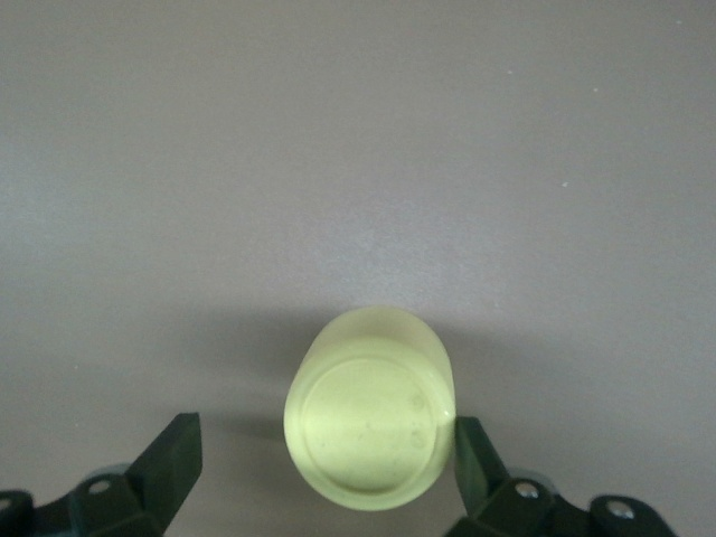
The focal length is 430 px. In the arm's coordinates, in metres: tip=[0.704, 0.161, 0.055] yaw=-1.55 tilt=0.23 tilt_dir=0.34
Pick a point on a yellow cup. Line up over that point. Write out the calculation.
Yellow cup: pixel (374, 421)
Going straight down, the gripper lands at: (332, 427)
Offset right in the picture: about 0.016 m
Offset up in the picture: about 0.009 m
Picture right, in the arm's axes = (cos(yaw), sin(yaw)) = (cos(-1.55), sin(-1.55)) = (0.021, -1.000)
Picture up, in the arm's axes = (-sin(yaw), cos(yaw)) = (1.000, 0.021)
Move = offset right * picture right + offset up * picture up = 0.016 * (0.021, -1.000) + 0.009 * (1.000, 0.021) = (0.009, -0.016) m
Target = tip + move = (0.704, 0.161) + (0.009, -0.016) = (0.713, 0.145) m
Length of the move = sqrt(0.009^2 + (-0.016)^2) = 0.018 m
Already lined up (within 0.02 m)? 0.018 < 0.02, so yes
